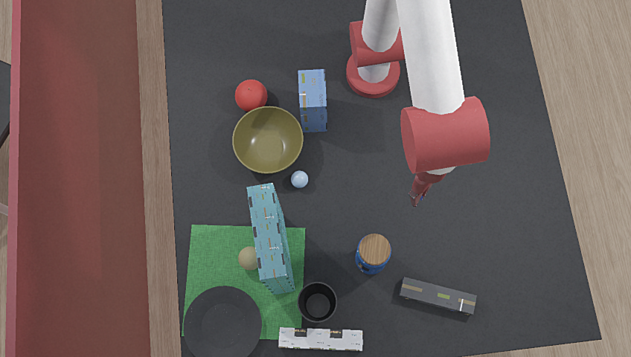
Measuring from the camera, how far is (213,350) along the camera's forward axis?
4.769ft

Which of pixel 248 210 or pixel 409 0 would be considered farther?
pixel 248 210

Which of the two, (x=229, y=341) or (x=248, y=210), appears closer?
(x=229, y=341)

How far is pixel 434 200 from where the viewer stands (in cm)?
155.1

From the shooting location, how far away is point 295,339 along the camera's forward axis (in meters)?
1.426

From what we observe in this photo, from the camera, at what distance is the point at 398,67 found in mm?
1616

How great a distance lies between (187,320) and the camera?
1466mm

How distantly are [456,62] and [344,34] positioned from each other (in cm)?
76.5

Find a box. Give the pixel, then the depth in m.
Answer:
(270, 239), 1.232 m

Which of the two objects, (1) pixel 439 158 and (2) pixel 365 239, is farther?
(2) pixel 365 239

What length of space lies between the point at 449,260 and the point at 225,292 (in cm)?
54.5

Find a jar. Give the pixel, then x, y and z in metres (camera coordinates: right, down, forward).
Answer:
(373,253), at (0.127, 0.166, 1.370)

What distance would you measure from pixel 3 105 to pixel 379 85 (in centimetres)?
116.7

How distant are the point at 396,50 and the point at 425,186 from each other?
43.3cm

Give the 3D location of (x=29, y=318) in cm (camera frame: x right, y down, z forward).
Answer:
(-59.7, 29.3, 129.8)

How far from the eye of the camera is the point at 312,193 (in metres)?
1.564

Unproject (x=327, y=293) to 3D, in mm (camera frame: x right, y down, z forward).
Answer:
(27, 269, 1455)

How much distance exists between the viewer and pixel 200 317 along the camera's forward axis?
1.476 meters

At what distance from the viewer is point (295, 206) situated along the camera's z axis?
155.6cm
